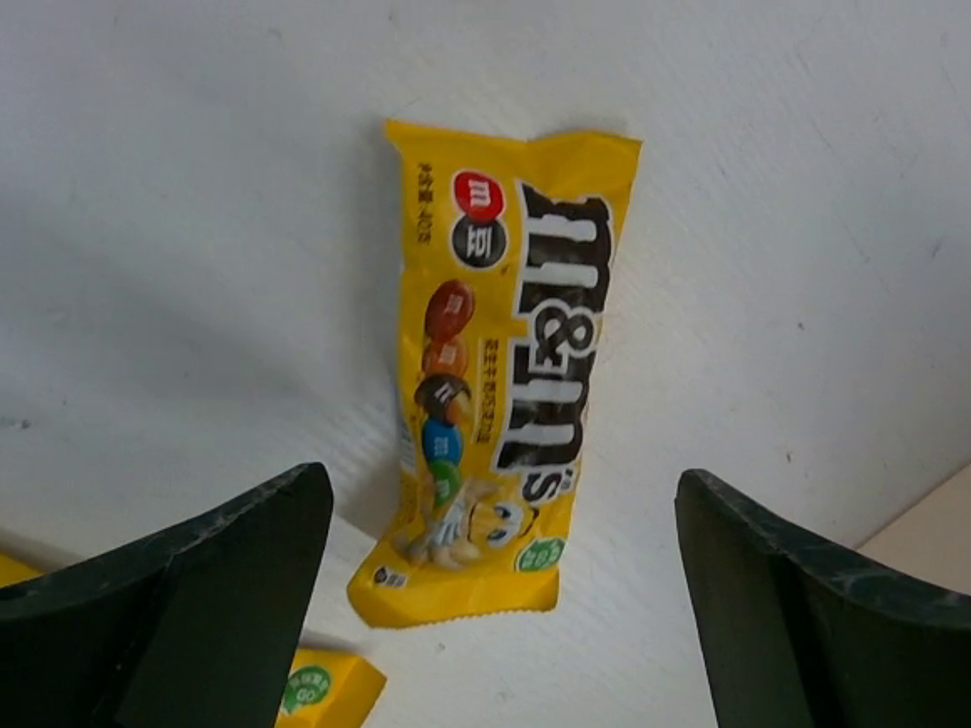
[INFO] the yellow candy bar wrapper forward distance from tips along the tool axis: 2.7 centimeters
